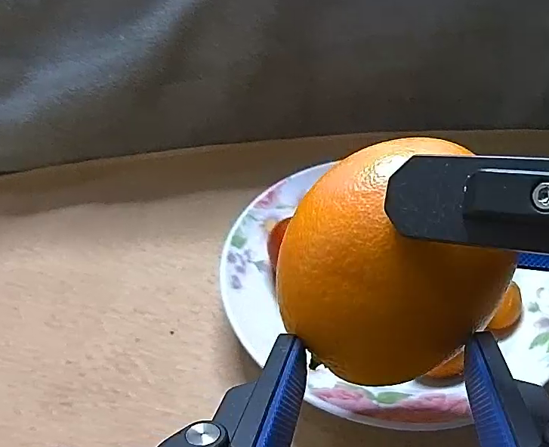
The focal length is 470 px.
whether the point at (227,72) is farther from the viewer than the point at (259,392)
yes
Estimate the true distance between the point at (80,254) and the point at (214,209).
91 mm
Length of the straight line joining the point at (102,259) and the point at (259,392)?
200 mm
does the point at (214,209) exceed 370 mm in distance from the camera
no
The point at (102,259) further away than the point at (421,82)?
no
